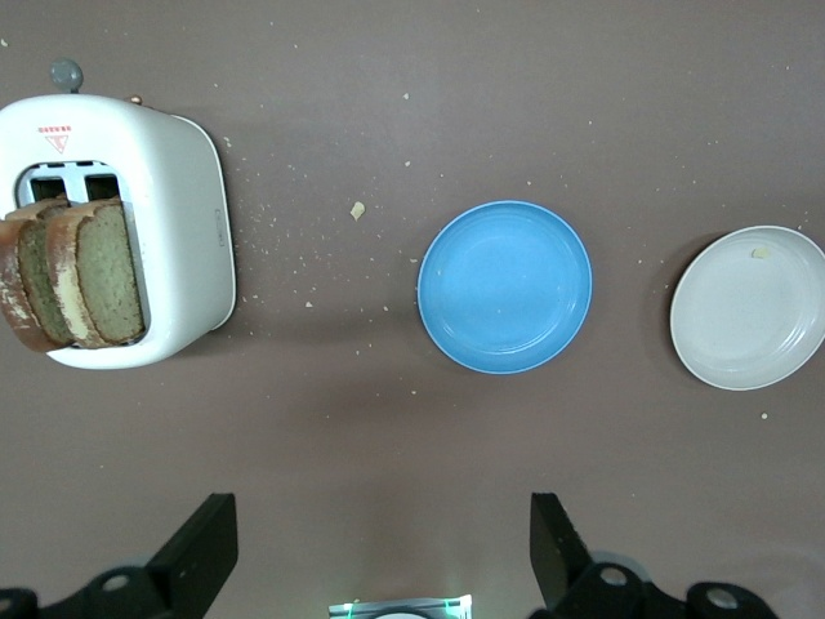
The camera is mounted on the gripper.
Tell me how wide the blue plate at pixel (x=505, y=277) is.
About 19.9 cm
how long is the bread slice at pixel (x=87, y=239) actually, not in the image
About 10.3 cm
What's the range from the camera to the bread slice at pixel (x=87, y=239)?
About 35.0 cm
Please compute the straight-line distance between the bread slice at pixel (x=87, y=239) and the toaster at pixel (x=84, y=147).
About 8.7 cm
